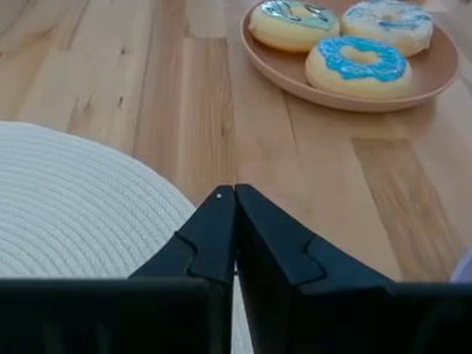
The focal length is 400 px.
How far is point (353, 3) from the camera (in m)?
0.415
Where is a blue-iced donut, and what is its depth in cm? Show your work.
Location: (354, 67)
Edge pixels: (308, 60), (411, 74)
Span in the image = sqrt((411 - 308)^2 + (74 - 60)^2) = 104 px
Physical span: about 7.8 cm
Distance = focal length * physical span / span in the image = 400 * 7.8 / 104 = 30.0 cm
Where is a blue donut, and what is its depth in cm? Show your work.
Location: (388, 69)
Edge pixels: (321, 55), (405, 62)
Span in the image = sqrt((405 - 321)^2 + (62 - 55)^2) = 84 px
Physical span: about 6.6 cm
Distance = focal length * physical span / span in the image = 400 * 6.6 / 84 = 31.4 cm
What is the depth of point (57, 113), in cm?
32.2
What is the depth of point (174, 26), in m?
0.427
